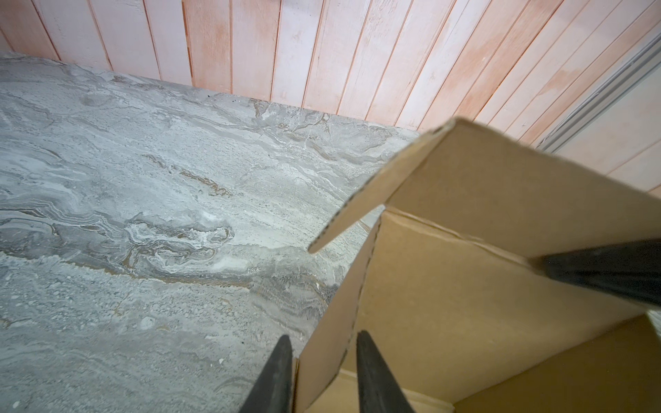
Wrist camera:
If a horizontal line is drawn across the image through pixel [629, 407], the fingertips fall above it.
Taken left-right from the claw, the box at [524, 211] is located 7.0 centimetres to the right.
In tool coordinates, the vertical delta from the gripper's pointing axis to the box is 5.2 centimetres up.
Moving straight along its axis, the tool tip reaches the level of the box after 1.0 centimetres.
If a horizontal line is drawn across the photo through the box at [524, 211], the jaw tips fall below it.
